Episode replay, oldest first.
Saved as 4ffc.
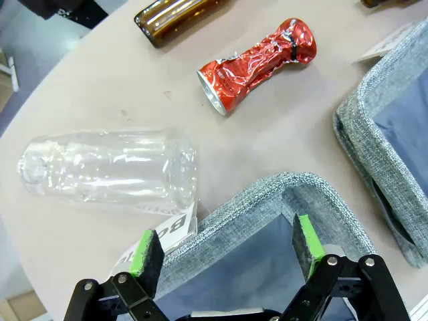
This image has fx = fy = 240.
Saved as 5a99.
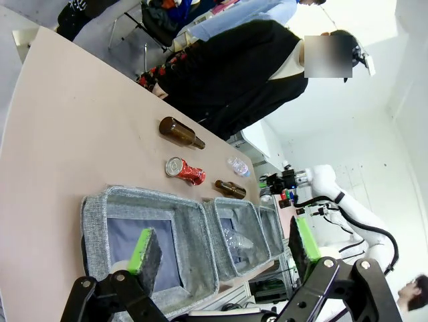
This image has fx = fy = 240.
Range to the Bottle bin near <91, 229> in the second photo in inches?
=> 12.9 in.
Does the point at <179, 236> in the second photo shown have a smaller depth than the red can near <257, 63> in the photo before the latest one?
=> No.
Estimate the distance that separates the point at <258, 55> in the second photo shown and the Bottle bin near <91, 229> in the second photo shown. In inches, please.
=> 32.1 in.
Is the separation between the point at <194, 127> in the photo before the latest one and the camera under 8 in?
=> No.
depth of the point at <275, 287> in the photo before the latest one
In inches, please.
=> 8.9 in.
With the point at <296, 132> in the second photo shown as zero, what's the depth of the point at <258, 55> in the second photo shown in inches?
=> -107.3 in.
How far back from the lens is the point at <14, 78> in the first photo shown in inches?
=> 56.4 in.
